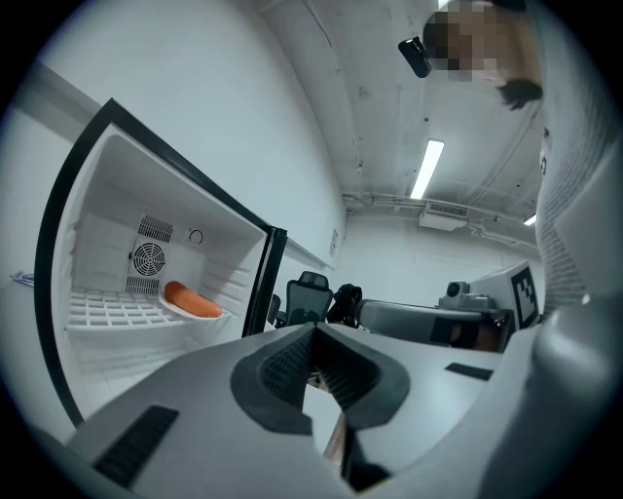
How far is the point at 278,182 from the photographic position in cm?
125.9

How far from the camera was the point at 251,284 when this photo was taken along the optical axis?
363 mm

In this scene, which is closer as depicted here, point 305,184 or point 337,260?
point 305,184

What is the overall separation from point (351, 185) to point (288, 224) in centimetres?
182.5

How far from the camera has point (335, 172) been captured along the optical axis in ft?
7.916

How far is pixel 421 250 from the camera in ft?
9.170

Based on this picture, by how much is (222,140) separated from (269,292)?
96.6cm

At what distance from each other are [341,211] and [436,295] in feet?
9.012

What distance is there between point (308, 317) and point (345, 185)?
2.435 metres

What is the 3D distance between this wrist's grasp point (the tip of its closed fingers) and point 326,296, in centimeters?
137.9

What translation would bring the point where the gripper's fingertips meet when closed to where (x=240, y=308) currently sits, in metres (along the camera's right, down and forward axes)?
(-0.196, 0.100, 0.242)

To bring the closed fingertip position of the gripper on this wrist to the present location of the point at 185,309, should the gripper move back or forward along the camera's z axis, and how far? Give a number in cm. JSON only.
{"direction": "forward", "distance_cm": 12.9}

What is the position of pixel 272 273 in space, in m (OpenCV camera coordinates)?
(-0.107, 0.061, 0.382)

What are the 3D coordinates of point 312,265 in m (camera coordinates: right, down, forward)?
(0.012, 0.249, 2.390)

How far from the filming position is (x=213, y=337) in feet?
1.142

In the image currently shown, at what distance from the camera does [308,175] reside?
167.3 cm

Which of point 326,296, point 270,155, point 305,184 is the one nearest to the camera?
point 270,155

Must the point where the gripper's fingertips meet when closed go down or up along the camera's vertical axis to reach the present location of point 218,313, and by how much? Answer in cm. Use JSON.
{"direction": "down", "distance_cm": 7.4}

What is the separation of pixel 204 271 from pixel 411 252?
11.460ft

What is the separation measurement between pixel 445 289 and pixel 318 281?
3.007m

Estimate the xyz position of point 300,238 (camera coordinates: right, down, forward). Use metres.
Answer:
(-0.142, -0.144, 1.738)

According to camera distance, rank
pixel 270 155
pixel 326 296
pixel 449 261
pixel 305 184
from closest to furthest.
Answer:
pixel 270 155 < pixel 326 296 < pixel 305 184 < pixel 449 261

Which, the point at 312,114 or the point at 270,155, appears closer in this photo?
the point at 270,155

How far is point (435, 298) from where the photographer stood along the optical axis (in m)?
2.488

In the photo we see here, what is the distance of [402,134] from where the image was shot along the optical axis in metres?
1.507

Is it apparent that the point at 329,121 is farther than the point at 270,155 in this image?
Yes

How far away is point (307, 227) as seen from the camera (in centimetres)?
184.2
